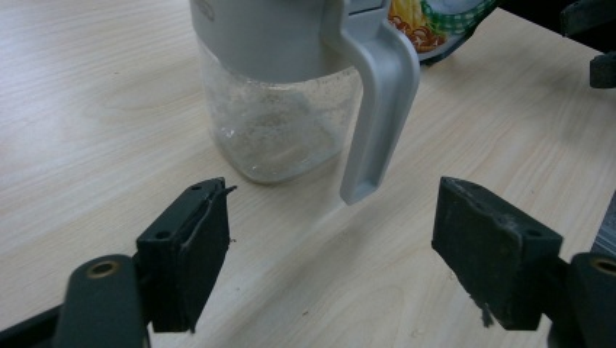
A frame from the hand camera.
<question>Where along the depth axis is point column 18, row 167, counting from the camera (cm)?</question>
<answer>Approximately 16.1 centimeters</answer>
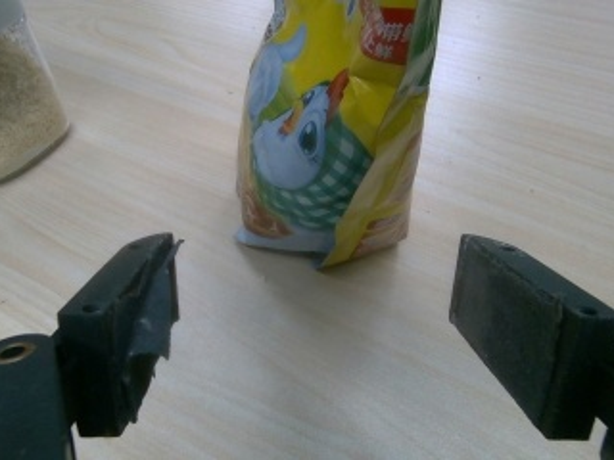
<question>Where along the depth axis is point column 150, row 66, counting from the camera (cm)?</question>
<answer>Approximately 29.6 centimeters</answer>
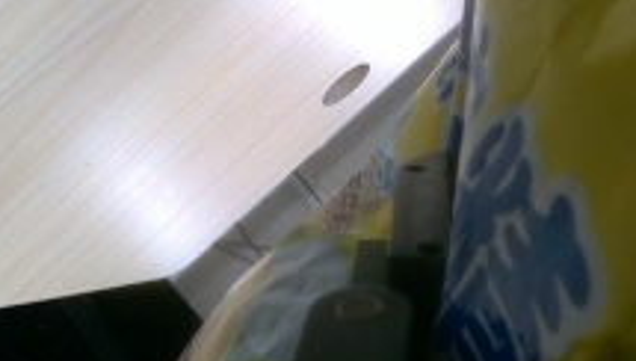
<question>Where along the depth axis is point column 619, row 211, counting from the camera (cm)?</question>
<answer>Approximately 6.0 centimeters</answer>
